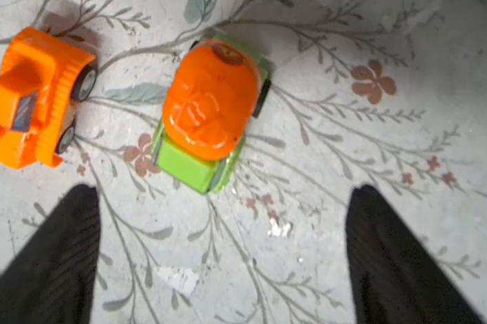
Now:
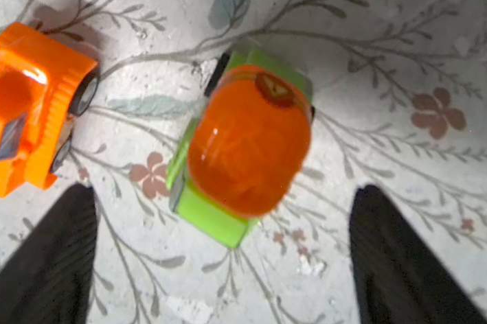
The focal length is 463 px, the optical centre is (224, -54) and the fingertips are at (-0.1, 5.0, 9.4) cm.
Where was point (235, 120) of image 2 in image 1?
[195, 77]
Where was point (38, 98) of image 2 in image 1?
[46, 80]
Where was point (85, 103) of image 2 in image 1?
[85, 92]
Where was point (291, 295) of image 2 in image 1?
[264, 256]
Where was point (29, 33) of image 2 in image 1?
[39, 34]
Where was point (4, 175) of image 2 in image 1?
[18, 148]
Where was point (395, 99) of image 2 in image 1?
[337, 72]
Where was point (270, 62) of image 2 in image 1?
[231, 44]
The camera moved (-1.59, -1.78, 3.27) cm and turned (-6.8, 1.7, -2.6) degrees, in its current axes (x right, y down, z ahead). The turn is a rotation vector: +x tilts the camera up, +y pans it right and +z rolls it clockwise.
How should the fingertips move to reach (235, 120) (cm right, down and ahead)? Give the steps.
In image 1: (195, 77)
Lens distortion: small
Without the rotation = (195, 77) rotated by (6.8, -1.7, 2.6) degrees = (178, 18)
Shift in y = 18 - 120 = -102 px
Pixels from centre = 18 - (-54) = 72 px
Depth = (focal length * move down - pixels from centre * move ahead) / shift = (463 * (-1.78) - 72 * 3.27) / (-102) = (-824.14 - 235.44) / (-102) = -1059.58 / (-102) = 10.4 cm
Right of the camera ~ 0.2 cm
Down from the camera ~ 3.7 cm
Offset = (right, down, depth) - fingertips = (0.2, 3.7, 10.4) - (-0.1, 5.0, 9.4) = (0.3, -1.3, 1.0) cm
Would the fingertips close on that exact spot? maybe
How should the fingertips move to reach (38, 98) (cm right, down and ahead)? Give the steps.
In image 1: (46, 80)
Lens distortion: small
Without the rotation = (46, 80) rotated by (6.8, -1.7, 2.6) degrees = (30, 15)
Shift in y = 15 - 98 = -83 px
Pixels from centre = 15 - (-54) = 69 px
Depth = (focal length * move down - pixels from centre * move ahead) / shift = (463 * (-1.78) - 69 * 3.27) / (-83) = (-824.14 - 225.63) / (-83) = -1049.77 / (-83) = 12.6 cm
Right of the camera ~ -5.1 cm
Down from the camera ~ 3.9 cm
Offset = (right, down, depth) - fingertips = (-5.1, 3.9, 12.6) - (-0.1, 5.0, 9.4) = (-5.0, -1.1, 3.2) cm
Would the fingertips close on that exact spot? no
